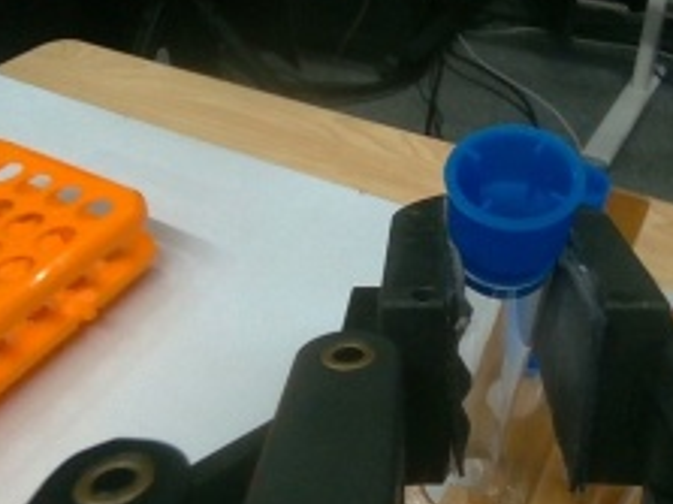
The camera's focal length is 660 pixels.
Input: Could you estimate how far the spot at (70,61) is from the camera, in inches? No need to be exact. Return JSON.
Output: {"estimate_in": 24}
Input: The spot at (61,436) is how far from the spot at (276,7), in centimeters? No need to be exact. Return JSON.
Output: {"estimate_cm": 138}
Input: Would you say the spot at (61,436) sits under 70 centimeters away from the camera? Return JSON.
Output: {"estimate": true}
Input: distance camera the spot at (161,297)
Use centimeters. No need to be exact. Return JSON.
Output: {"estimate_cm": 35}
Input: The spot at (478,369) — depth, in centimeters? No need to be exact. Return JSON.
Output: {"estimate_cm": 9}
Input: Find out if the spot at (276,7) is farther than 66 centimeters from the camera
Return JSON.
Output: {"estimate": true}
